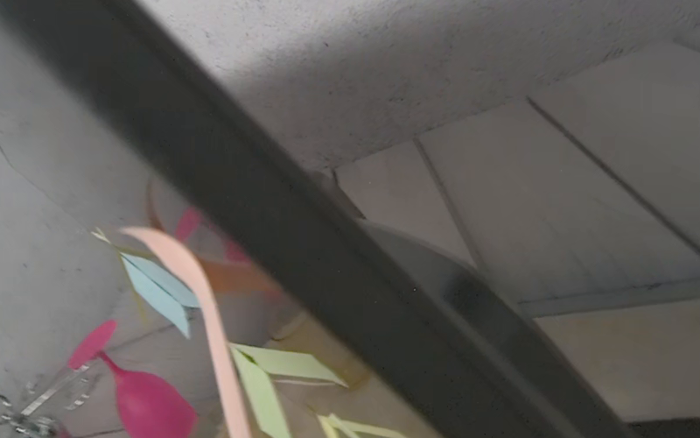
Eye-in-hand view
Pixel x=605, y=93 is at a depth of 20.6 in.
Between pixel x=605, y=93 and pixel x=635, y=92, the distance is 0.9 in.
The distance between the camera and pixel x=457, y=30 comes out to 20.0 in.
A string stretched from pixel x=683, y=335 to pixel x=504, y=55 would measure 11.3 in.
The camera depth at pixel x=683, y=335 is 22.7 in.
From the viewpoint, pixel x=142, y=413 is farther than pixel x=481, y=80 by approximately 7.8 in.
Pixel x=504, y=55 has a depth from the camera of 20.4 in.
